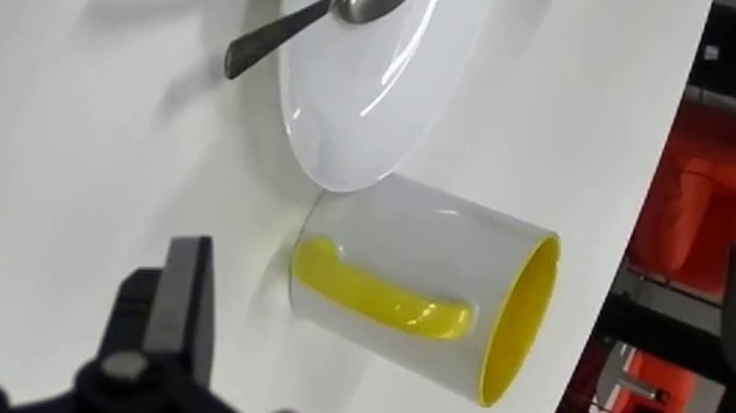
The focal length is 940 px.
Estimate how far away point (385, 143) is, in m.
0.43
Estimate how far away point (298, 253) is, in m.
0.39
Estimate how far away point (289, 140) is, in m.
0.38
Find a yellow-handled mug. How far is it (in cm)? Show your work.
Location: (419, 269)
Edge pixels: (383, 355), (461, 198)
Size in pixels = sqrt((461 - 383)^2 + (355 - 198)^2) = 175 px
True size ≈ 7.6 cm
Depth = focal length * true size / size in pixels = 940 * 7.6 / 175 = 40.8 cm
